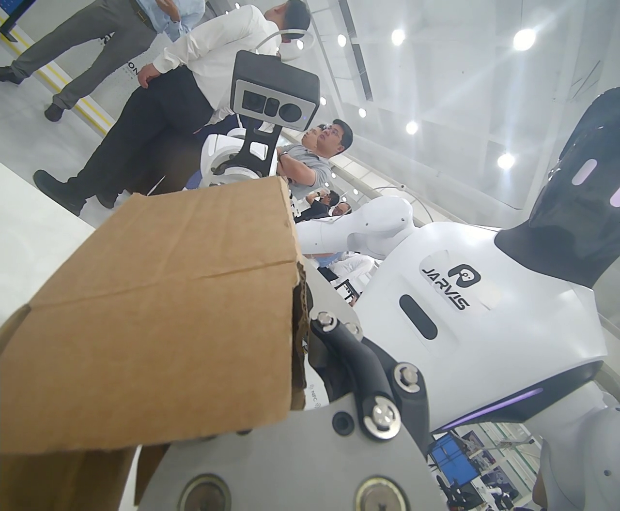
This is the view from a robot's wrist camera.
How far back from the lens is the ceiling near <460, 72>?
It's about 130.0 in away.
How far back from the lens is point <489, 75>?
It's about 119.2 in away.
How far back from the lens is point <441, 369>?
It's about 10.7 in away.
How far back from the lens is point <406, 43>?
It's about 142.8 in away.
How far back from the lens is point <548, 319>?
It's about 9.4 in away.
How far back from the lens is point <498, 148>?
It's about 139.2 in away.
